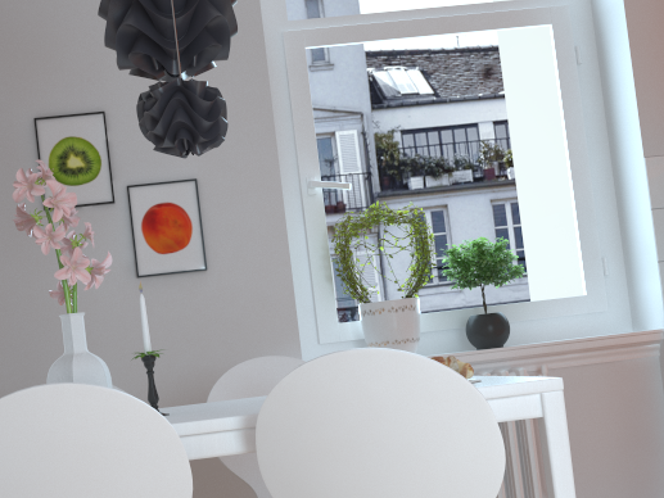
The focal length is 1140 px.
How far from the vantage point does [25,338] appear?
12.5 ft

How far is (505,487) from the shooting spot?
4034 mm

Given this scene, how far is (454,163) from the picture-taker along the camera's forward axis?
14.2ft

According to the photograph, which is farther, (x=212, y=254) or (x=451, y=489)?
(x=212, y=254)

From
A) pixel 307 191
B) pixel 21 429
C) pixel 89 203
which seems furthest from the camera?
pixel 307 191

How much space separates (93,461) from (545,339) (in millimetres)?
2699

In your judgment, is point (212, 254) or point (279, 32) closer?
point (212, 254)

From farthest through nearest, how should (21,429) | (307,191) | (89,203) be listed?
(307,191) → (89,203) → (21,429)

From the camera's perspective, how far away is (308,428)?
1961 mm

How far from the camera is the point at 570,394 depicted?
413 cm

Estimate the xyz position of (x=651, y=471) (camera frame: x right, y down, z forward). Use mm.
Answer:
(1134, 797, 4150)

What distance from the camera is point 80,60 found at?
395 centimetres

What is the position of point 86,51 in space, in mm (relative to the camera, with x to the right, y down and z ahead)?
(-856, -688, 3955)

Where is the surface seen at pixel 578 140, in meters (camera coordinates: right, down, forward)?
(0.91, -0.40, 4.40)

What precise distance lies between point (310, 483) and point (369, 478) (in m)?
0.11

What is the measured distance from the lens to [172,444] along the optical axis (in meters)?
1.94

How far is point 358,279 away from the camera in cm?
421

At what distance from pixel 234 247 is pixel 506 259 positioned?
951 mm

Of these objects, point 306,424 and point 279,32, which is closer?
point 306,424

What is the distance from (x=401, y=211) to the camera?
4.15 m

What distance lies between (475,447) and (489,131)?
8.46ft

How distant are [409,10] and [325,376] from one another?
2695mm

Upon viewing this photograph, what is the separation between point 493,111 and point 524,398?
236cm
